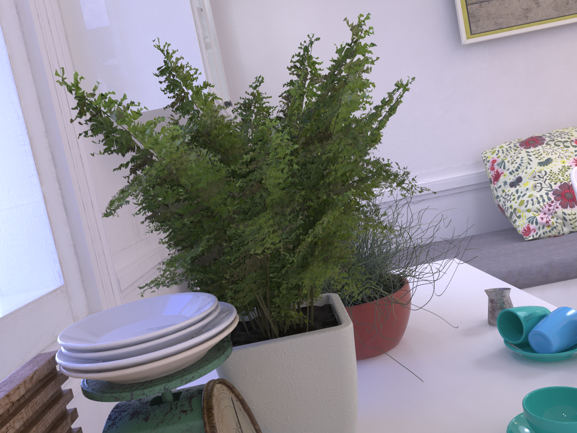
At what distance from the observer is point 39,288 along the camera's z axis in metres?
1.25

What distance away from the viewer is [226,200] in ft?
1.68

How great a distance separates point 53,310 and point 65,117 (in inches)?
20.9

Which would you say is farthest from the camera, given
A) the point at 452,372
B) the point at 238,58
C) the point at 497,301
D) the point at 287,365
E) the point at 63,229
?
the point at 238,58

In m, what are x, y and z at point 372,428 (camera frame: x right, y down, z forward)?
(0.11, 0.28, 0.66)

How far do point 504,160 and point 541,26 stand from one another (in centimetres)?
69

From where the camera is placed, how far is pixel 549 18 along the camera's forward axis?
2397 millimetres

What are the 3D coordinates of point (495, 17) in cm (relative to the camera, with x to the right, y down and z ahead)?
(99, -95, 239)

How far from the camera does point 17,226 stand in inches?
48.8

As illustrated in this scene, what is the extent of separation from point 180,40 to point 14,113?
21.0 inches

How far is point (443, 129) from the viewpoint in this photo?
2495mm

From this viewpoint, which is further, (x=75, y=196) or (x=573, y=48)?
(x=573, y=48)

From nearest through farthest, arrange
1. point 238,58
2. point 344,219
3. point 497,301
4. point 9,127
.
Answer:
1. point 344,219
2. point 497,301
3. point 9,127
4. point 238,58

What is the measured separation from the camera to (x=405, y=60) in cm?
246

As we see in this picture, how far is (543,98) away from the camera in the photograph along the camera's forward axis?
8.18 ft

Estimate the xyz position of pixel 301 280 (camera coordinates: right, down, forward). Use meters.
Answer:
(0.01, 0.07, 0.52)

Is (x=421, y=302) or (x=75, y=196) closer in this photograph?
(x=421, y=302)

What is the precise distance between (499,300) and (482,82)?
1862mm

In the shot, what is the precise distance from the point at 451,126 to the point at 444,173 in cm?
24

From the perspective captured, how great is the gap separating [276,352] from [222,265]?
114 mm

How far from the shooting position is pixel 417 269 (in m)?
1.45

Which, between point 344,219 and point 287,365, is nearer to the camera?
point 344,219

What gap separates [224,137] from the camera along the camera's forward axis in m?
0.58
